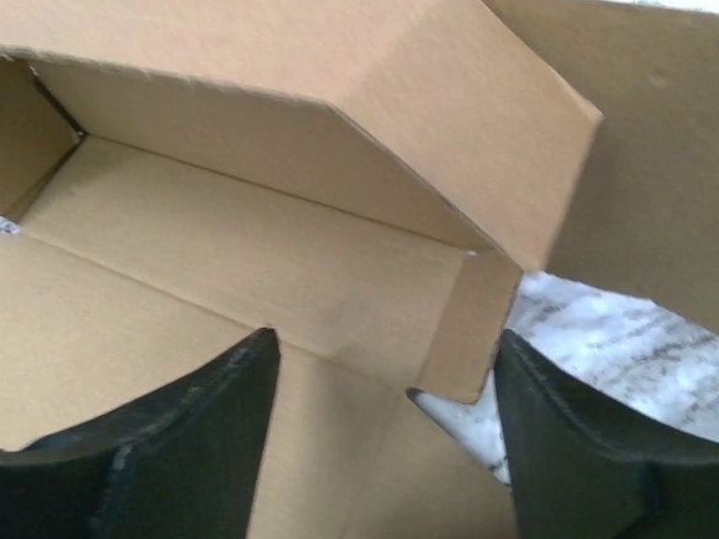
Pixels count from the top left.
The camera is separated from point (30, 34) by 11 cm.
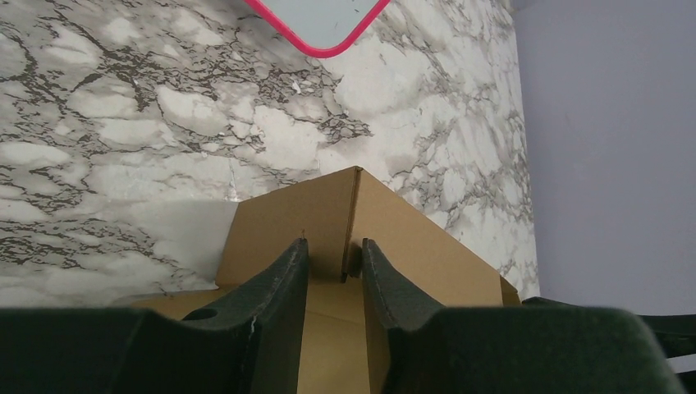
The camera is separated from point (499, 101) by 62 cm.
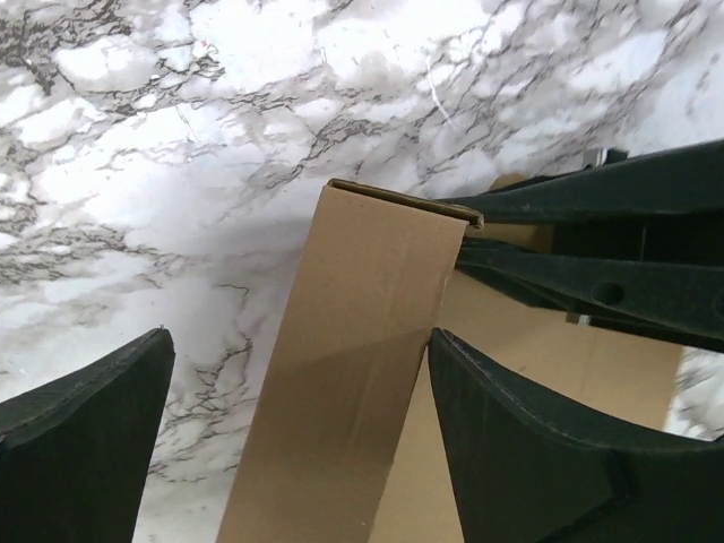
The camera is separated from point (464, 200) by 21 cm.
